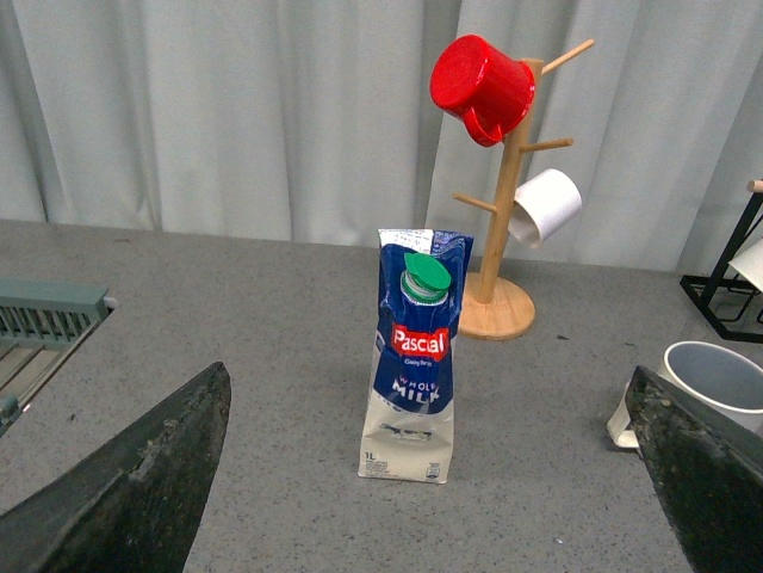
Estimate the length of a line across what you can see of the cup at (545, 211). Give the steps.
True size ≈ 6.2 cm
Endpoints: (522, 185), (559, 227)
Size in the image = √((559 - 522)² + (227 - 185)²) = 56 px
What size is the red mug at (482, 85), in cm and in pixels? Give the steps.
True size ≈ 9.3 cm
Endpoints: (444, 50), (520, 121)
Size in the image = √((520 - 444)² + (121 - 50)²) = 104 px
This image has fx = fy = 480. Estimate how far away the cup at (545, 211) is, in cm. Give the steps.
Distance from the camera = focal length × true size / size in the image = 480 × 6.2 / 56 = 53.1 cm
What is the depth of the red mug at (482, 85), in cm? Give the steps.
Distance from the camera = focal length × true size / size in the image = 480 × 9.3 / 104 = 42.9 cm
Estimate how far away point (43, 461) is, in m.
0.392
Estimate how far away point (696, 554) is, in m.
0.081
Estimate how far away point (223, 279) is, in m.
0.633
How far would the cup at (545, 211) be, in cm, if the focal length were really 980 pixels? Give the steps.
Distance from the camera = focal length × true size / size in the image = 980 × 6.2 / 56 = 108.5 cm
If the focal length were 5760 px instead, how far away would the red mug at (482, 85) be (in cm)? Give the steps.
Distance from the camera = focal length × true size / size in the image = 5760 × 9.3 / 104 = 515.1 cm
